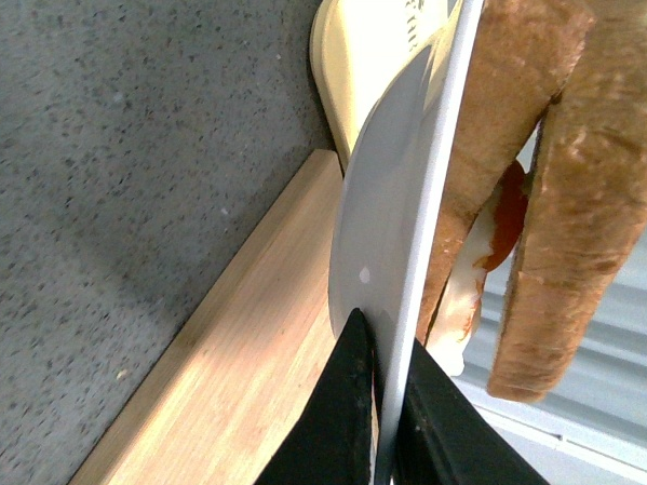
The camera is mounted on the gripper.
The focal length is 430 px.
### Is it the case that the spot at pixel <22, 189> is closer to the camera than the spot at pixel <174, 184>?
yes

### Is it the case that the spot at pixel <68, 301> is closer to the camera than the spot at pixel <246, 307>?
yes

### Is it the case that the spot at pixel <211, 465> is closer to the camera than the spot at pixel <59, 189>?
no

### Less than 9 cm from the camera: is that where the spot at pixel <80, 107> is?
no

### I want to know how far the spot at pixel <22, 189> is from the spot at pixel <211, 465>. No need to be exact.
16 cm

